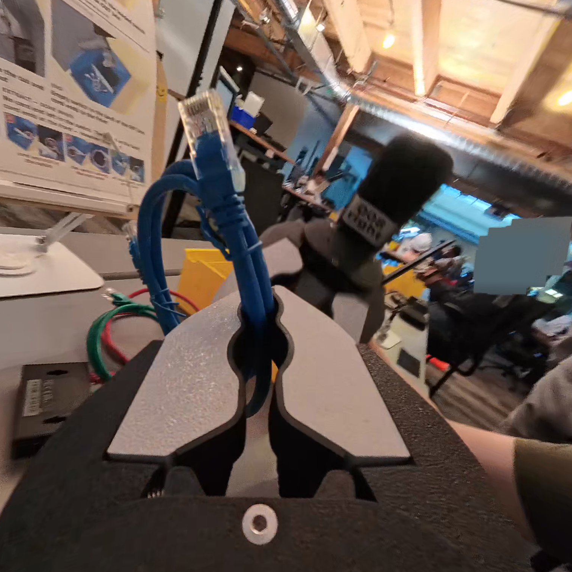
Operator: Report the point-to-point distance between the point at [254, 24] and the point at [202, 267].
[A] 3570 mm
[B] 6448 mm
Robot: B
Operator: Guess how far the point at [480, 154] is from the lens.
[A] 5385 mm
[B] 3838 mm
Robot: A
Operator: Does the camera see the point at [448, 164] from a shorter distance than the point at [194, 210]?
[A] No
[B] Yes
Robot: B
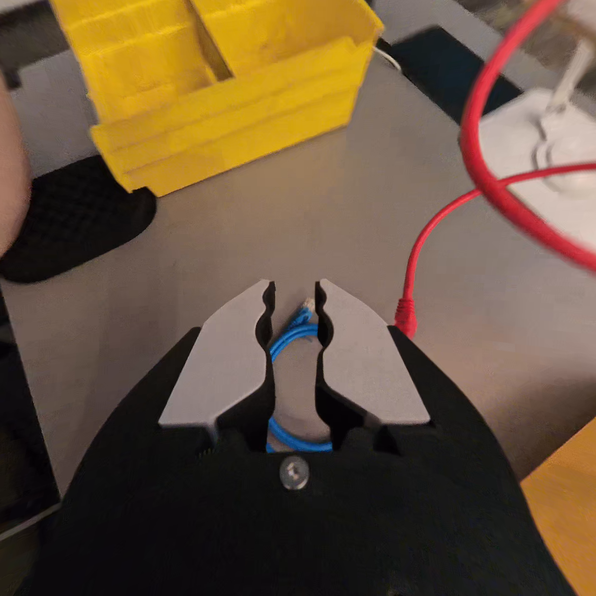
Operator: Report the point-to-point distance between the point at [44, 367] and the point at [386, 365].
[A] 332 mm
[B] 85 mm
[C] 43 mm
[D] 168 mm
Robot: A
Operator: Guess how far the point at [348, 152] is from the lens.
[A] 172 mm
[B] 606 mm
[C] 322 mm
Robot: C
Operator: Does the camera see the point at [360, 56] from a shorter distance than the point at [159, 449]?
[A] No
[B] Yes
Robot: A
